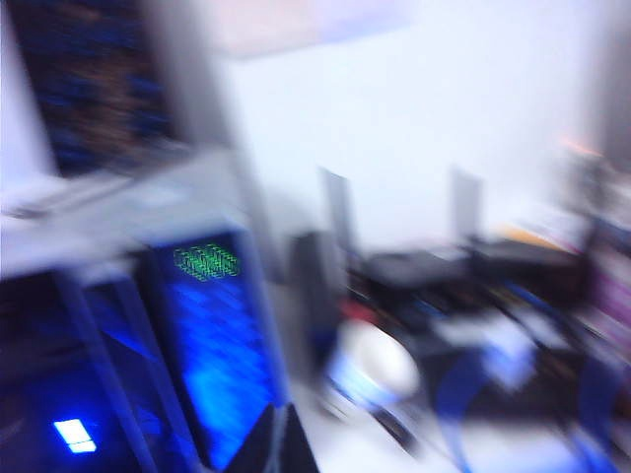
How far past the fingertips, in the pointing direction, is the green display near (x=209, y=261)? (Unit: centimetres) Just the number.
22.6
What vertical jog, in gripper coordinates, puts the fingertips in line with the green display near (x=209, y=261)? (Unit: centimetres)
down: 12.1
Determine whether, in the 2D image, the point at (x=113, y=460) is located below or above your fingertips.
below
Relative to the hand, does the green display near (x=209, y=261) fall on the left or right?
left
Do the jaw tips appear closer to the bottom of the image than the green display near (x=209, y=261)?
yes
